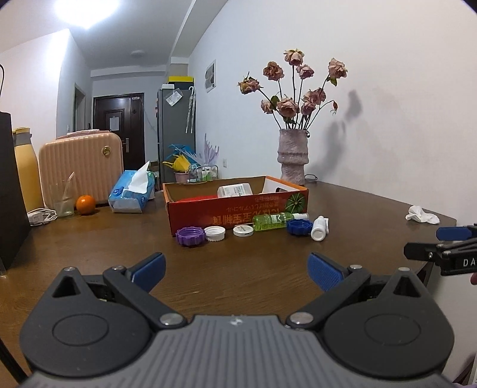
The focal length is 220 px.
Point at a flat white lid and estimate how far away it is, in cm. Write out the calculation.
Position in the image: (244, 230)
Endpoints: (232, 231), (253, 231)
Apparent size = 253 - 232 = 21 px
Physical size ≈ 4.1 cm
Depth = focal length × physical size / apparent size = 220 × 4.1 / 21 = 43.0 cm
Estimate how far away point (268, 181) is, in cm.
69.7
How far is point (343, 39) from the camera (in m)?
0.732
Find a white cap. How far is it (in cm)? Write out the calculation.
Position in the image: (215, 233)
Endpoints: (205, 234), (225, 233)
Apparent size = √((225 - 205)² + (234 - 233)²) = 20 px
Physical size ≈ 3.7 cm
Depth = focal length × physical size / apparent size = 220 × 3.7 / 20 = 40.7 cm
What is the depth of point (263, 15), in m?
1.226
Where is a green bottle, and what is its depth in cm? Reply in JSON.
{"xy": [276, 221], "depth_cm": 45.4}
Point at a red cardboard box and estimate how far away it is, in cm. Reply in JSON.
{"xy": [235, 213], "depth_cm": 46.1}
